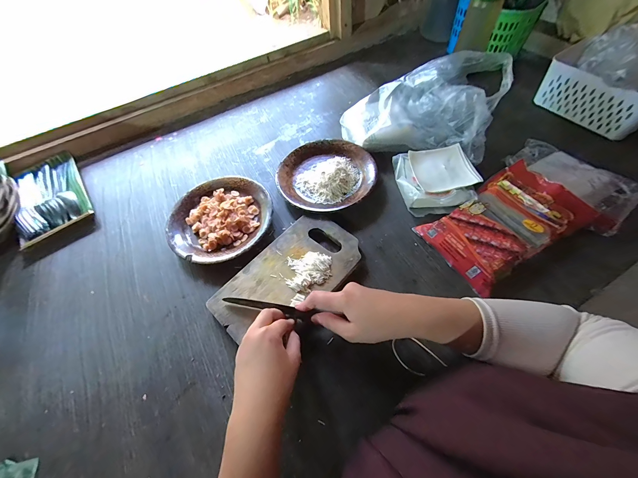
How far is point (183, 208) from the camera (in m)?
0.476
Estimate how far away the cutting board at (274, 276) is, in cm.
42.6
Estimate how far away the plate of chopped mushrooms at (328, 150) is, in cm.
52.6
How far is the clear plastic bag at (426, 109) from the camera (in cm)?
51.1
